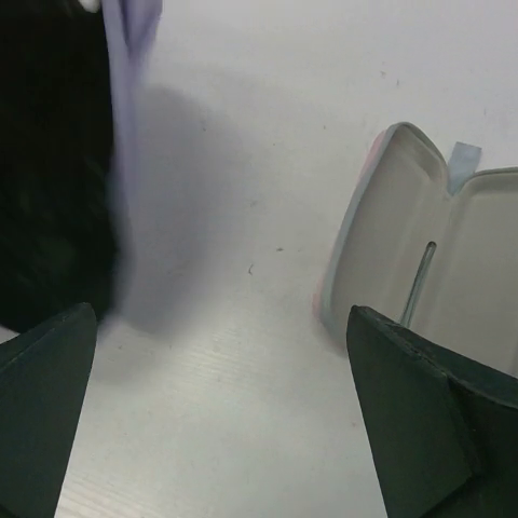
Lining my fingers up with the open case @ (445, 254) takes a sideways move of 17.2 cm to the right.
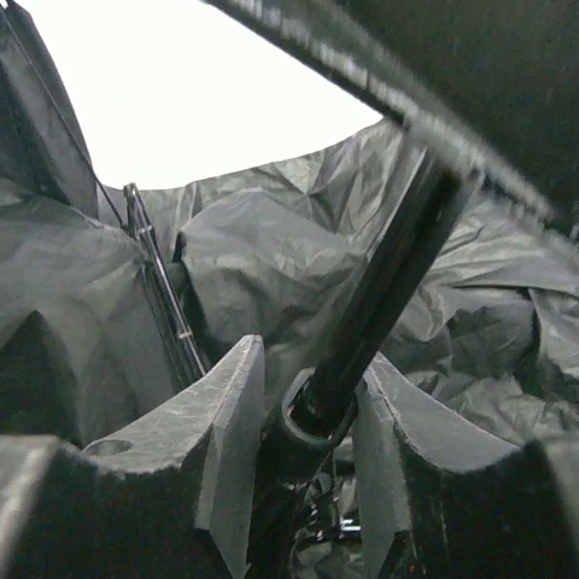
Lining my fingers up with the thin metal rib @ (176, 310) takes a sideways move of 6.7 cm to the left.
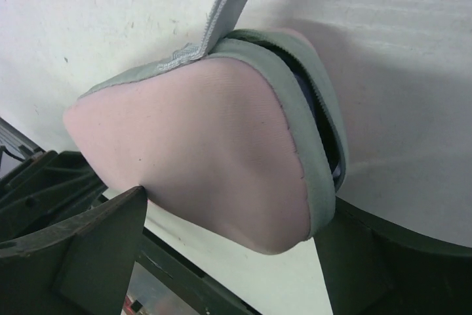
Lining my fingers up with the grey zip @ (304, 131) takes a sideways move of 2.4 cm to the right.
